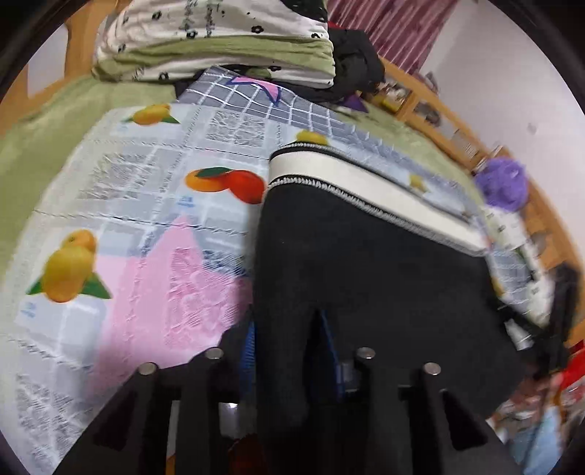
What's the camera's distance to the white striped waistband @ 366,183? A rough figure will do.
About 165 mm.
Please identify which of the spot at 176,281 and the spot at 362,125 is nearest the camera.
The spot at 176,281.
Report the depth value at the spot at 178,120. A rough figure will do.
About 238 mm.
What's the camera's distance to the spot at 240,181? A rough figure will do.
About 219 mm.
